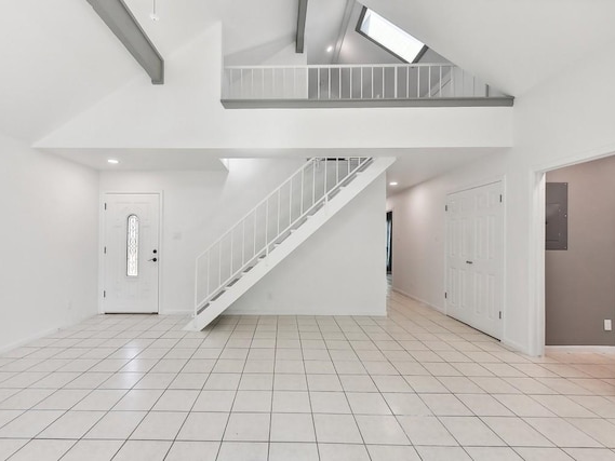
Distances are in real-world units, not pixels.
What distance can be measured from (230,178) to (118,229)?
2.14 metres

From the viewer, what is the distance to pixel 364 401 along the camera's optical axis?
250 centimetres

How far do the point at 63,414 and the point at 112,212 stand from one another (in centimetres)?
370

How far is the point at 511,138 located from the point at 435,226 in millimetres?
2264

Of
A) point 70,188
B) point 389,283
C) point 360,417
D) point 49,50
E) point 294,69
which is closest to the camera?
point 360,417

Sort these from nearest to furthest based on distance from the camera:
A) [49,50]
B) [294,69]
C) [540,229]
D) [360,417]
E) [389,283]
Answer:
[360,417]
[49,50]
[540,229]
[294,69]
[389,283]

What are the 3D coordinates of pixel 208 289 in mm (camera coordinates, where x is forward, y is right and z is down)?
(5023, -1674, 995)

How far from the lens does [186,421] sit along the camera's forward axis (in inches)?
86.1

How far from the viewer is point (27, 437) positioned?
6.48 feet

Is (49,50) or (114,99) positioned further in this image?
(114,99)

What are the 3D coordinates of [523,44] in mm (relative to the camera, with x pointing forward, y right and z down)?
(3062, 2129, -1837)

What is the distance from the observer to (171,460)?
1.81m

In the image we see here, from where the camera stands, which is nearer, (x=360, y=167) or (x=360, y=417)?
(x=360, y=417)

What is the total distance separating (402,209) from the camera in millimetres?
7464

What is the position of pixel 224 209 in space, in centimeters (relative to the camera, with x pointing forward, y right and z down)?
(523, -146, -36)

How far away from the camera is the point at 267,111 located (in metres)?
3.81

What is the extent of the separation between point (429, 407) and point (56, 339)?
4423 millimetres

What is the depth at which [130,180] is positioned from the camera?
16.9ft

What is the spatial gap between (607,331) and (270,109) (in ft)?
16.1

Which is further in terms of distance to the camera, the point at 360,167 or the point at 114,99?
the point at 360,167

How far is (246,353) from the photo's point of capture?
3454 mm

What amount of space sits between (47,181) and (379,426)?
15.8ft

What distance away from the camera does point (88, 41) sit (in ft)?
9.57
